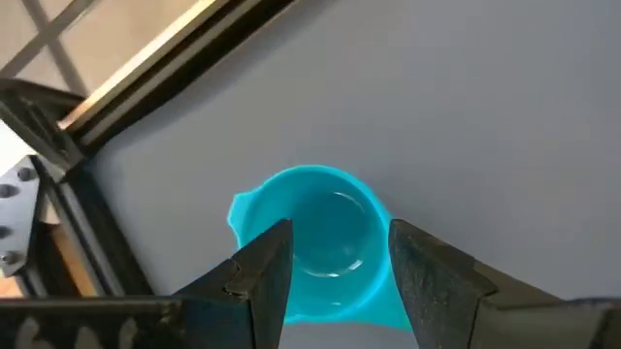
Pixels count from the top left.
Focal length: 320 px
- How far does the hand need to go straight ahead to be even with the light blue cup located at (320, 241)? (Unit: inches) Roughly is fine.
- 2 in
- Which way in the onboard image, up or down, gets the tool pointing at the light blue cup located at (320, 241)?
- down
